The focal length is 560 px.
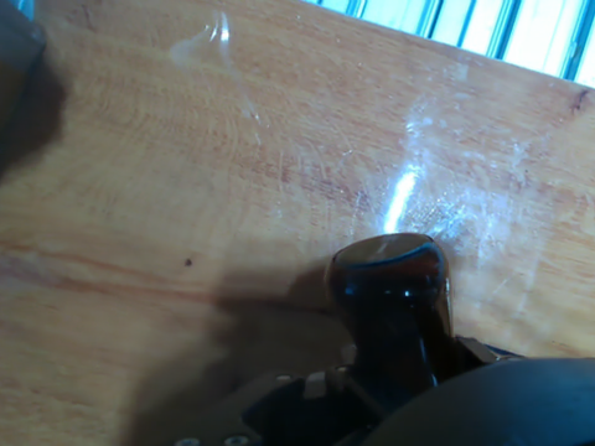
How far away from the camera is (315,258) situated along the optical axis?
0.344 m

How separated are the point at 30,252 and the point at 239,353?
0.477 ft

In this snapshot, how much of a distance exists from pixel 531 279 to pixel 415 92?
0.133m

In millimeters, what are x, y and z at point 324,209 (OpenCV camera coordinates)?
(16, -8, 344)

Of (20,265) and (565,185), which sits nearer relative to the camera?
(565,185)

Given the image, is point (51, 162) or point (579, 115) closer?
point (579, 115)

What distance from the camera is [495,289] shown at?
0.335 m

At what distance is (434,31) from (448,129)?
0.203ft

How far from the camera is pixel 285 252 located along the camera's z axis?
0.345m

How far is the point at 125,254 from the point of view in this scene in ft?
1.154

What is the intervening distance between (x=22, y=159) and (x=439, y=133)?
0.260 m

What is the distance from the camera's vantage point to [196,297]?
34.8 cm

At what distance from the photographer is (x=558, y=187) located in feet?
1.098

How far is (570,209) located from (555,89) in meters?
0.073

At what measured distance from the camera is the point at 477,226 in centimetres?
33.7

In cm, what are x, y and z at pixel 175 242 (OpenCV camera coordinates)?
(-7.6, 1.2, 35.0)

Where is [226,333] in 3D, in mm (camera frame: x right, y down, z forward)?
(-44, 68, 346)

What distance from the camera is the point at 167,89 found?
1.160 ft

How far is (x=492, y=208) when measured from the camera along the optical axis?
33.7cm

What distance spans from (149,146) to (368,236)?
14.7cm
